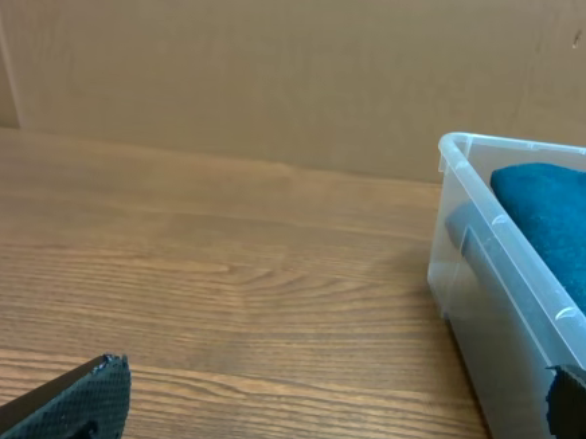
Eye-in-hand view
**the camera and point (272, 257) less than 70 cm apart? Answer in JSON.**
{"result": true}

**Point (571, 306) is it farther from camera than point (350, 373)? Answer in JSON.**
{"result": false}

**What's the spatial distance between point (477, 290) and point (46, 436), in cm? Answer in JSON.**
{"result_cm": 26.2}

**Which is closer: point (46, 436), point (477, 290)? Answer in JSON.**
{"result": "point (46, 436)"}

